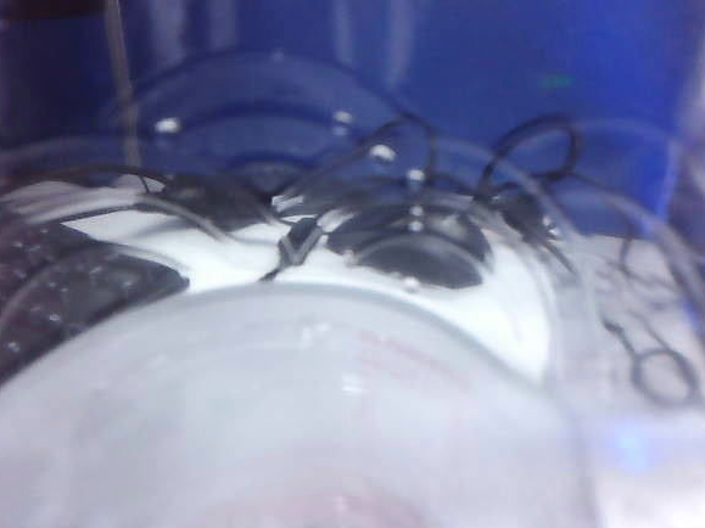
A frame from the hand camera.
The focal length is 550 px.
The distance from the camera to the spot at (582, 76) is 49 cm.
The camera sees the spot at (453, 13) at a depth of 50 cm.
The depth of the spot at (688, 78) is 48 cm.
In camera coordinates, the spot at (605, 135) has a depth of 51 cm.
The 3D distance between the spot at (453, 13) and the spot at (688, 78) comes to 21 cm.
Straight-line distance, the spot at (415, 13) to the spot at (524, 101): 13 cm.
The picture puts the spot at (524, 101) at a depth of 51 cm.
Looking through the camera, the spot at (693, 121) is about 49 cm away.
